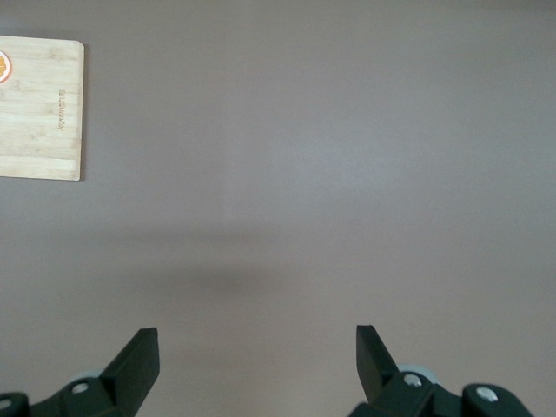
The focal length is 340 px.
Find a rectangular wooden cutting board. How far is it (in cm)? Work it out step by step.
Pixel: (41, 69)
Opposite edges: (38, 177), (42, 39)
Size in pixels = √((42 − 38)² + (177 − 39)²) = 138 px
Real size ≈ 23.8 cm
Distance from the camera = focal length × real size ÷ size in pixels = 340 × 23.8 ÷ 138 = 58.6 cm
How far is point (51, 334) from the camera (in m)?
0.612
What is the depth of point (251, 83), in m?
0.585
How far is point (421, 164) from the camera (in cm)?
58.8
